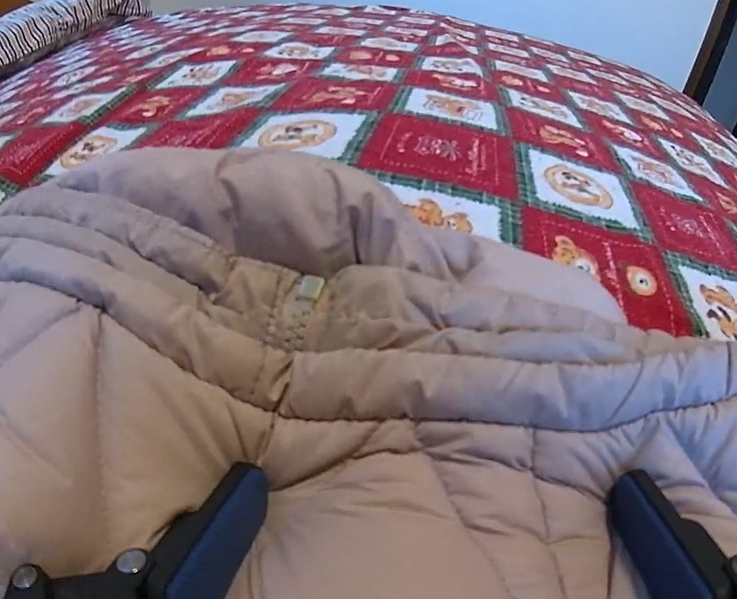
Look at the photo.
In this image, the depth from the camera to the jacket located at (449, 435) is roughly 99mm.
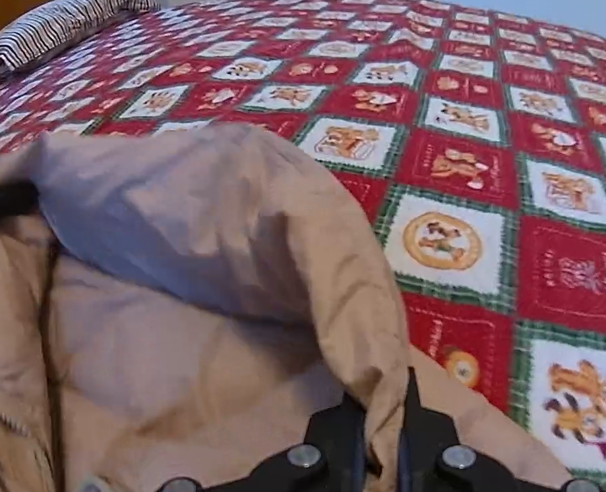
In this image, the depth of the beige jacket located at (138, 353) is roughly 183mm.
